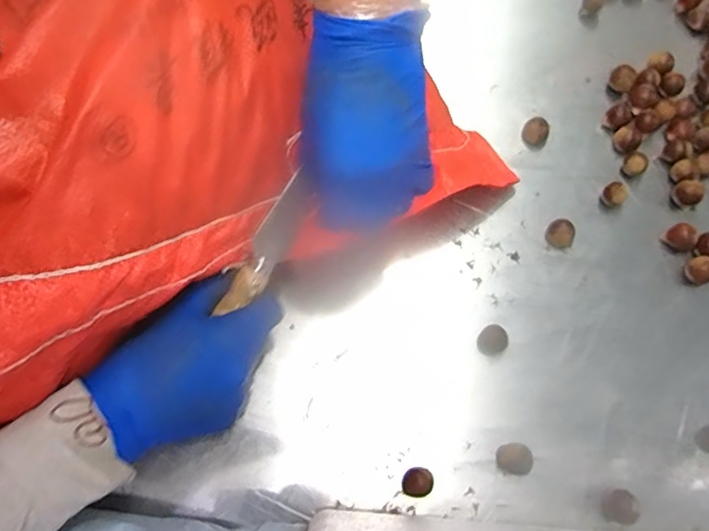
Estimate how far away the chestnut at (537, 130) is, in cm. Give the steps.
Opposite edges: (535, 116), (535, 148)
Physical span ≈ 2.9 cm
Span in the image = 148 - 116 = 32 px
Focal length ≈ 550 px
Distance from the camera = focal length × physical span / span in the image = 550 × 2.9 / 32 = 49.8 cm
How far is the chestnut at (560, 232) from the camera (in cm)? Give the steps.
Opposite edges: (560, 218), (560, 249)
Physical span ≈ 2.7 cm
Span in the image = 249 - 218 = 31 px
Distance from the camera = focal length × physical span / span in the image = 550 × 2.7 / 31 = 47.9 cm
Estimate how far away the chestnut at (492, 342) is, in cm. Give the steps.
Opposite edges: (493, 323), (493, 357)
Physical span ≈ 2.7 cm
Span in the image = 357 - 323 = 34 px
Distance from the camera = focal length × physical span / span in the image = 550 × 2.7 / 34 = 43.7 cm
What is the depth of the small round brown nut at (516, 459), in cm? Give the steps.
Opposite edges: (495, 459), (533, 459)
Physical span ≈ 2.8 cm
Span in the image = 533 - 495 = 38 px
Distance from the camera = focal length × physical span / span in the image = 550 × 2.8 / 38 = 40.5 cm
